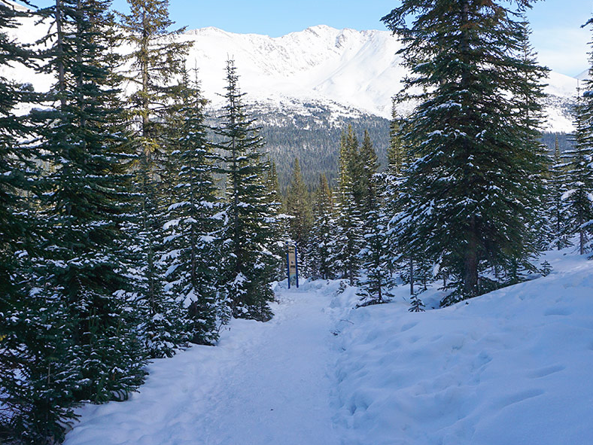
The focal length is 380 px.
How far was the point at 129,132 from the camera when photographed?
1615 centimetres

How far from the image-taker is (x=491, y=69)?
43.7ft

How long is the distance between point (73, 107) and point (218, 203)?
35.5 ft

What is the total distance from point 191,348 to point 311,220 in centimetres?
5503

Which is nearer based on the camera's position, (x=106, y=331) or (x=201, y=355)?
(x=106, y=331)

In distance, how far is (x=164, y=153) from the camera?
20.4 meters

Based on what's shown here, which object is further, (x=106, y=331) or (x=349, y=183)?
(x=349, y=183)

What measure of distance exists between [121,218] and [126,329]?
10.3ft

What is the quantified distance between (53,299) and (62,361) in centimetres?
200

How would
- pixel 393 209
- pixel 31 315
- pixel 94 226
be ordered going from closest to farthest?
pixel 31 315 < pixel 94 226 < pixel 393 209

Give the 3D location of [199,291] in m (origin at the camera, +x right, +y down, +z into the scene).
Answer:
(-4.28, 3.04, 17.58)

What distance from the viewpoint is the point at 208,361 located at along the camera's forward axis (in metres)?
13.8

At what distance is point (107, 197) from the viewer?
1144 cm

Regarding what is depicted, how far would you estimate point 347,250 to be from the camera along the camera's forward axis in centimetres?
4057

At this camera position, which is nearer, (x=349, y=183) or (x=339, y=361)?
(x=339, y=361)

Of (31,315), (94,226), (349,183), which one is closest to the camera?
(31,315)

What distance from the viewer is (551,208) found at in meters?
44.8

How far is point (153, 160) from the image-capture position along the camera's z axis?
2030 centimetres

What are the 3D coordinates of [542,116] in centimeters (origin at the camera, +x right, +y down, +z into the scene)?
(1147, -496, 1721)

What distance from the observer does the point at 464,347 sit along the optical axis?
883 cm

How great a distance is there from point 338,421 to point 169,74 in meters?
17.7

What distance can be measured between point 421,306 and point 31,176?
13916 millimetres

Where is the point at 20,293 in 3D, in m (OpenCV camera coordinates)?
(-5.25, 1.33, 7.68)
